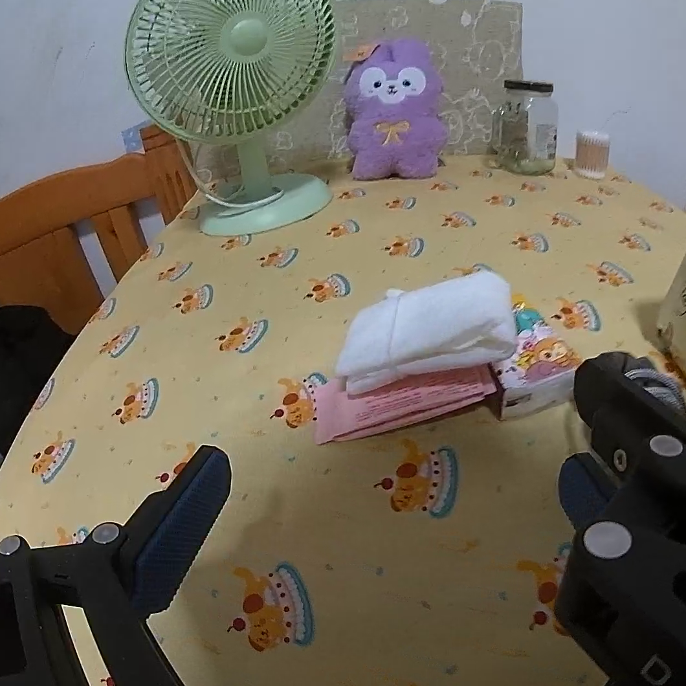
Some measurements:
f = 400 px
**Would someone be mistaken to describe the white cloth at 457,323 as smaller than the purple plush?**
no

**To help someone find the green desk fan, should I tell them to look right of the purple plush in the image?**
no

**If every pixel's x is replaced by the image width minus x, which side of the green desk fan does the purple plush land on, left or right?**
left

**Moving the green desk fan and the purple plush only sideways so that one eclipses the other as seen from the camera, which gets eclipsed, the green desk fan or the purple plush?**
the purple plush

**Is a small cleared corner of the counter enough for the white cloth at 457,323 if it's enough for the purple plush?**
yes

